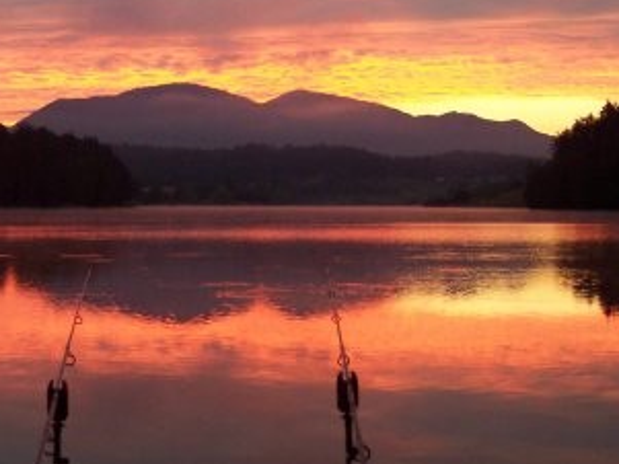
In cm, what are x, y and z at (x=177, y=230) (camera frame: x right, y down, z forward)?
(-629, -4, 6117)

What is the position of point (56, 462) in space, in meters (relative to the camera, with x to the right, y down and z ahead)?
(-1.26, 1.15, 6.34)

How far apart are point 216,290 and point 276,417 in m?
12.8

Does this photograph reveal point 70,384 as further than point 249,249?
No

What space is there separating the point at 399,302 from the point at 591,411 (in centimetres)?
1069

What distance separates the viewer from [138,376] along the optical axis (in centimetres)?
1395

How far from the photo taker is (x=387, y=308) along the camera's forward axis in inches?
861

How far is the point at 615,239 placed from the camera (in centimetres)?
5239

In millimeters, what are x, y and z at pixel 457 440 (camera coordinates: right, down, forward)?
(1228, 1742, 10880)

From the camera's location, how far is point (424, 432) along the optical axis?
36.8 ft

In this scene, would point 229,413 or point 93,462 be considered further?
point 229,413

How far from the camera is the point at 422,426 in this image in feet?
37.7

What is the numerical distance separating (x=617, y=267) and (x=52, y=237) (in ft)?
87.2

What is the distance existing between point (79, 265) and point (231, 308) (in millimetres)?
12080

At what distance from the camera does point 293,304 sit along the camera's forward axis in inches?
855

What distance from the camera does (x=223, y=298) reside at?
22700mm

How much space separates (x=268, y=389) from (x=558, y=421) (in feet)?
10.1

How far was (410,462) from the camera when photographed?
32.8 feet

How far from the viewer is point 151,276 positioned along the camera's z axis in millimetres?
28014

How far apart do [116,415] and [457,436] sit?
306 centimetres

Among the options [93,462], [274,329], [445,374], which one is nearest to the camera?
[93,462]

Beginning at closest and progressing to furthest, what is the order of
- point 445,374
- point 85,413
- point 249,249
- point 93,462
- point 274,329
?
point 93,462 < point 85,413 < point 445,374 < point 274,329 < point 249,249

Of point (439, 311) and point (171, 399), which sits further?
point (439, 311)
